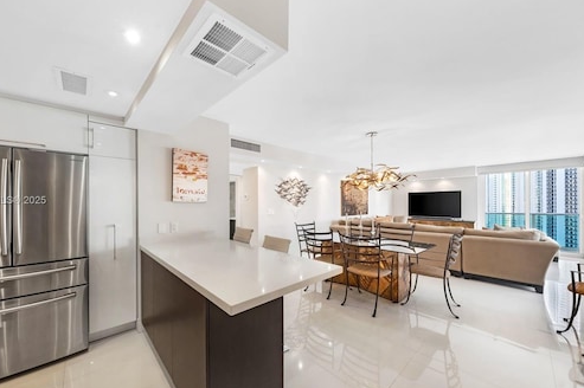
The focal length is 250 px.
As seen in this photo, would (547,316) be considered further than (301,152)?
No

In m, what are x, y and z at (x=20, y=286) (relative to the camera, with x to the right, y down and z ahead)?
(-2.18, 0.75, 1.83)

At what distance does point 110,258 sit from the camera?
2.41 m

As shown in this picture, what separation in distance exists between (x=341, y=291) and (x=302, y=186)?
9.99ft

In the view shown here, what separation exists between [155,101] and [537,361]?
3.81 metres

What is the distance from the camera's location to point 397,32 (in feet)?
6.06

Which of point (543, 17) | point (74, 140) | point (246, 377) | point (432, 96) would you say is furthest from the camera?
point (432, 96)

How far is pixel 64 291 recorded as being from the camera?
203cm

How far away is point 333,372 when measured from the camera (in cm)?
199

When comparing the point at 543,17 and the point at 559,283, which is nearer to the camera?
the point at 543,17

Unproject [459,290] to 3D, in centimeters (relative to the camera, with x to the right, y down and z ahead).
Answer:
(249, 147, 400)

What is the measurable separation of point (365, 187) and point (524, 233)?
99.4 inches

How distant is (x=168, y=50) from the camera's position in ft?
4.92

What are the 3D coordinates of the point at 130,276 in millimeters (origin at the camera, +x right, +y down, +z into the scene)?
(-1734, 880, 2531)

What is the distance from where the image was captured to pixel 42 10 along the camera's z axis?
1.24 meters

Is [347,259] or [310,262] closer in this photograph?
[310,262]

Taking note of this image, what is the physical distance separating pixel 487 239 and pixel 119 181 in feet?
17.7

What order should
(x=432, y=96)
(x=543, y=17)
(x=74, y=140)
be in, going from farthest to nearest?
(x=432, y=96)
(x=74, y=140)
(x=543, y=17)

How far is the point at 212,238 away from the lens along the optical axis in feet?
10.3

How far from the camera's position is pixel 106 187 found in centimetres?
241

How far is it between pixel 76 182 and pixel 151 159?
29.3 inches

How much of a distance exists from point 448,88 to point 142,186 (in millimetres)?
3376

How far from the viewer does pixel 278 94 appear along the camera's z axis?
9.23 ft
